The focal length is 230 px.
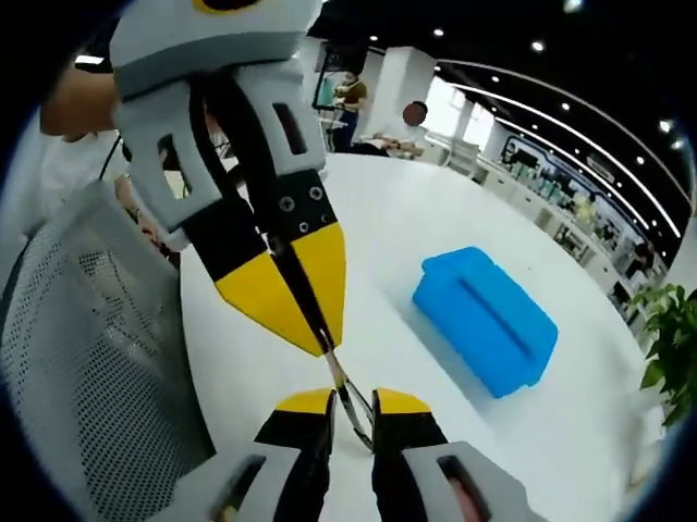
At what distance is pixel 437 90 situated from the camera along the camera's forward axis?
3608 millimetres

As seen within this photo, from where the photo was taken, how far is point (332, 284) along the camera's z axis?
9.0 cm

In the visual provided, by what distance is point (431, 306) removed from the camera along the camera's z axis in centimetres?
23.0

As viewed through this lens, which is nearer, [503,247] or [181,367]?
[181,367]

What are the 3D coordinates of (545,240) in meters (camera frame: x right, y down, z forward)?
(0.706, -0.132, 0.614)

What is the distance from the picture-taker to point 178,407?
11.1cm

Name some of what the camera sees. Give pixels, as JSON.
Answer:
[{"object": "tweezers", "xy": [343, 381]}]

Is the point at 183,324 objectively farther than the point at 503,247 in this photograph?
No

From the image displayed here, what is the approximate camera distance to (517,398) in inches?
6.87

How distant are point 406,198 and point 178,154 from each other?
0.504 metres

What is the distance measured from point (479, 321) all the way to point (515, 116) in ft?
20.025

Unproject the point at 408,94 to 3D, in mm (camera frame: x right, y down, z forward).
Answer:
(924, -2959, 2766)

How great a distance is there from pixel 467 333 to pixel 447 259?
0.299ft

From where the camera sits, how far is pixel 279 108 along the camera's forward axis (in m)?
0.066

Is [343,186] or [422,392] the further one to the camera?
[343,186]

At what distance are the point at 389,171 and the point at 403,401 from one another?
27.18 inches

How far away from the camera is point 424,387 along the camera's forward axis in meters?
0.178

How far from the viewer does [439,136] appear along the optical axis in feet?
13.788
